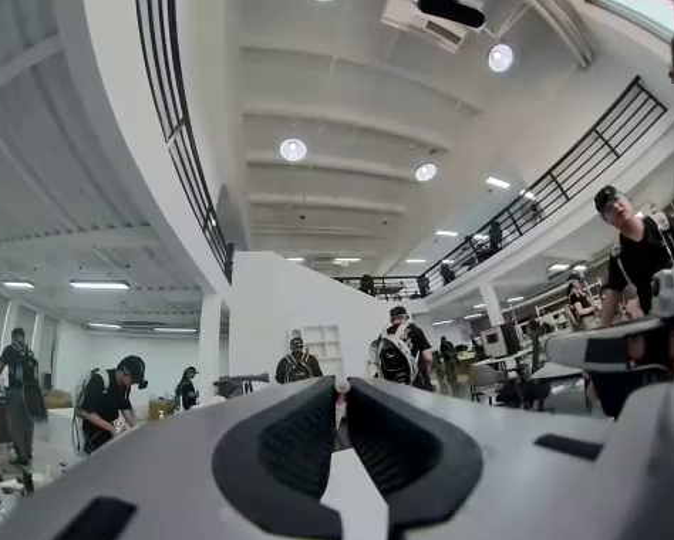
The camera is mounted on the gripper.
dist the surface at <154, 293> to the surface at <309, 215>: 557 cm
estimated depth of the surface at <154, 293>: 341 cm
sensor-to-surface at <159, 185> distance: 145 cm
